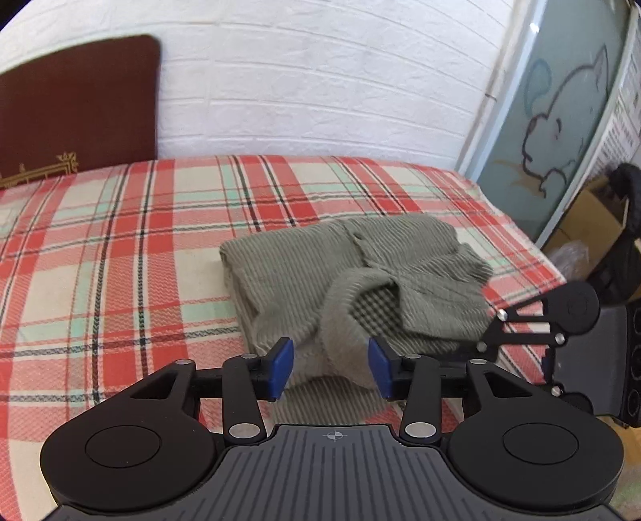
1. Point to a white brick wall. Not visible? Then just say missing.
(x=320, y=80)
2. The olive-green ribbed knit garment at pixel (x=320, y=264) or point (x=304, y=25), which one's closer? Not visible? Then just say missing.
the olive-green ribbed knit garment at pixel (x=320, y=264)
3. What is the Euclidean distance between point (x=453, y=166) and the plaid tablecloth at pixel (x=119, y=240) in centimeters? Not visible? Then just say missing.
85.4 centimetres
